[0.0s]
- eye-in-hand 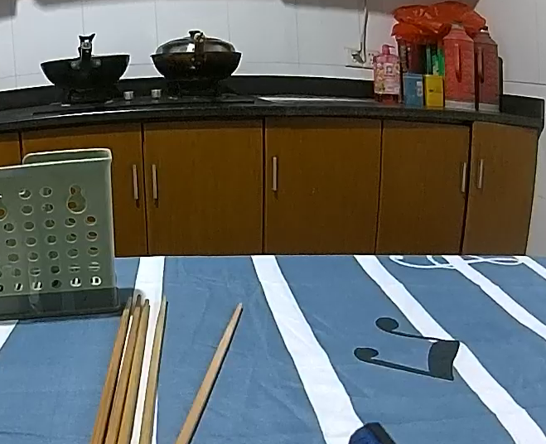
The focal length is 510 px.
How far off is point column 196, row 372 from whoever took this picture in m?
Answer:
Approximately 0.35 m
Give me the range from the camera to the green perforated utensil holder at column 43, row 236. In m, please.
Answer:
Approximately 0.40 m
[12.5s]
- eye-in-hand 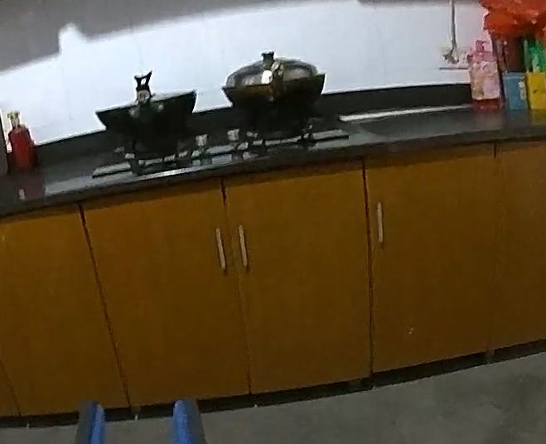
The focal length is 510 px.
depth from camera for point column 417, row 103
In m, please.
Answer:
Approximately 1.85 m
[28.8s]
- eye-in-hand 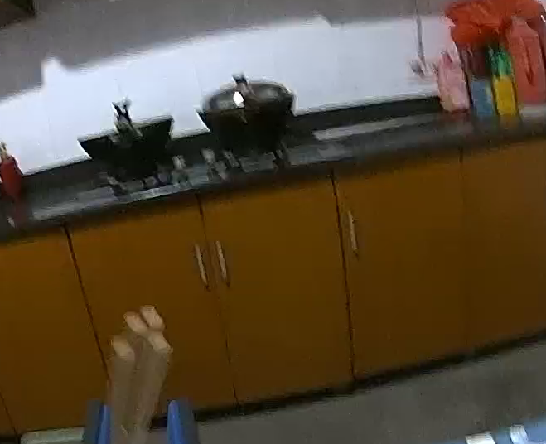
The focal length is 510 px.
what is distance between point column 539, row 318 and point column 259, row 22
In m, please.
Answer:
Approximately 1.45 m
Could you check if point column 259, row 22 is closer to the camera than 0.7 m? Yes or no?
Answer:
No
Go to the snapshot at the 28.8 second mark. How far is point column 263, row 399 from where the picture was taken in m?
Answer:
Approximately 1.53 m
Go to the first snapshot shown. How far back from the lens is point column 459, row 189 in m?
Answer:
Approximately 1.82 m
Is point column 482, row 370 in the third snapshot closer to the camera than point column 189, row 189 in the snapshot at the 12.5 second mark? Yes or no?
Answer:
No
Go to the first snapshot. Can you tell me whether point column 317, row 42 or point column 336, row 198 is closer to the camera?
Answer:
Point column 336, row 198
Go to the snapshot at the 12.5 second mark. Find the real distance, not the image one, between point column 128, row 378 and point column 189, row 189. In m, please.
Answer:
Approximately 0.60 m
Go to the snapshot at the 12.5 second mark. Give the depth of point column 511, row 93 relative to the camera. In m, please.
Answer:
Approximately 1.72 m
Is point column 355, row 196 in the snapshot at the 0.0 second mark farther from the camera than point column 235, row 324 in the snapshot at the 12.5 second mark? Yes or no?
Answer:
Yes
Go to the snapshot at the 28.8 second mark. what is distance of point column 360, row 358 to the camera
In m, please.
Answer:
Approximately 1.55 m
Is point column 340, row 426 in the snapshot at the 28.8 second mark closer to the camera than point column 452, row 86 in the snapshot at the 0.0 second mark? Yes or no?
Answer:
Yes
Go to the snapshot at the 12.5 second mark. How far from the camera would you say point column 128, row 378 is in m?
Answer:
Approximately 1.42 m
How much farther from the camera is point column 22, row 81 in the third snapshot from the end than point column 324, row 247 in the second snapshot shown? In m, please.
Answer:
0.47 m
